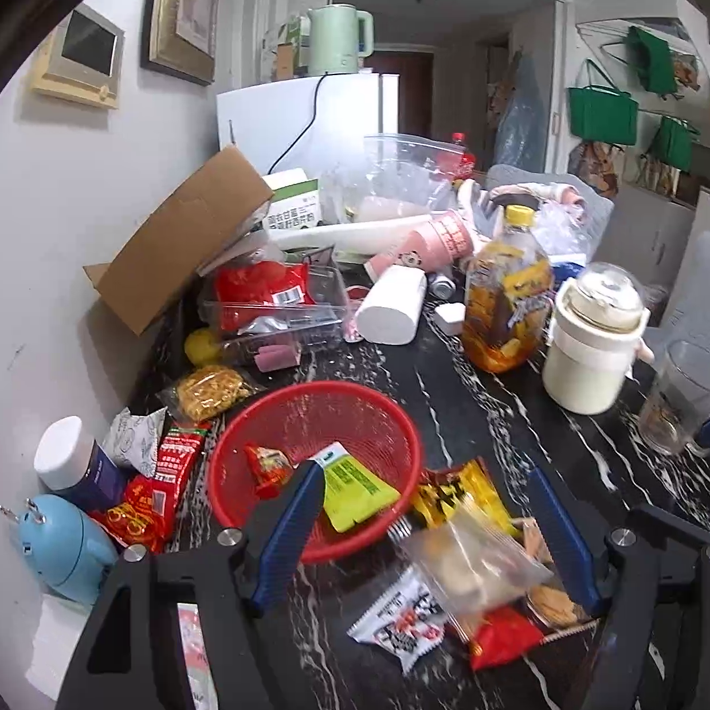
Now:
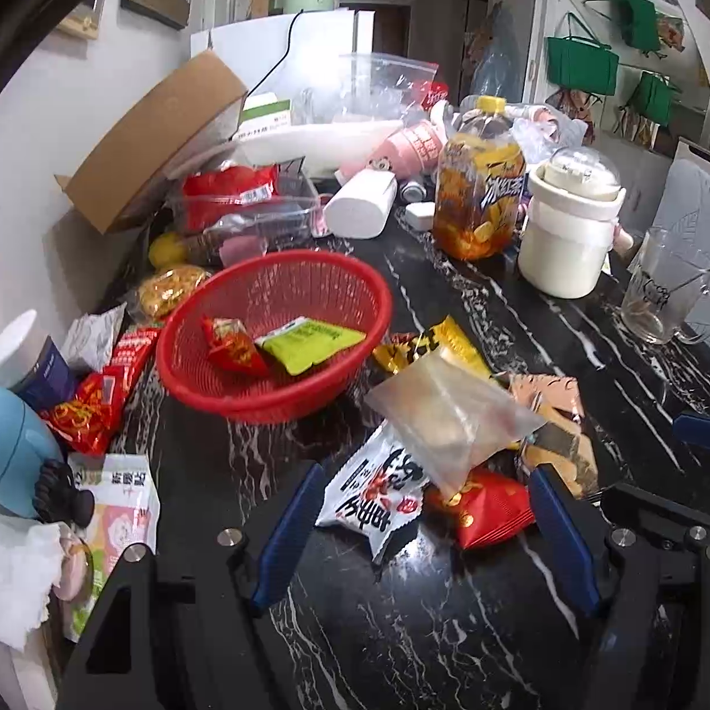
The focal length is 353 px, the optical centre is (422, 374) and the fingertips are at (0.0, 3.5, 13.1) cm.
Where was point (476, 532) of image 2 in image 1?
[485, 658]
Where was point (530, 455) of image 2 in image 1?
[535, 594]
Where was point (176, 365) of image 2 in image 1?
[227, 501]
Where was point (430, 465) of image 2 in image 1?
[450, 610]
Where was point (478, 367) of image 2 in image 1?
[498, 512]
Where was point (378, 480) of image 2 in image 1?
[409, 617]
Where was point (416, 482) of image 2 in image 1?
[439, 617]
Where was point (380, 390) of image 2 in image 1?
[411, 538]
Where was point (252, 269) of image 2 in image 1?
[289, 395]
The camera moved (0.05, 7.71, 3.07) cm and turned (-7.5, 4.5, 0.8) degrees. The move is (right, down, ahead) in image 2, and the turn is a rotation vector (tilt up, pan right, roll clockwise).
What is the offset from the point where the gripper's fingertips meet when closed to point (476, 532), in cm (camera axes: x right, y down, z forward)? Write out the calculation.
Match in image 1: (485, 658)
Lens distortion: too large to triangulate
Depth ~ 15.7 cm
Right of the camera ~ 2.6 cm
Down from the camera ~ 7.6 cm
Offset = (right, down, depth) - fingertips = (2.6, 7.6, 15.7) - (0.0, 3.5, 13.1) = (2.6, 4.1, 2.6) cm
If I closed now, would that point be between the fingertips? no
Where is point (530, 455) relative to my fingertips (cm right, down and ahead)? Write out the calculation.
Match in image 1: (535, 594)
Lens distortion: too large to triangulate
Depth ~ 19.4 cm
Right of the camera ~ 6.2 cm
Down from the camera ~ 4.7 cm
Offset = (right, down, depth) - fingertips = (6.2, 4.7, 19.4) - (0.0, 3.5, 13.1) = (6.2, 1.2, 6.3) cm
If I closed now, would that point be between the fingertips? no
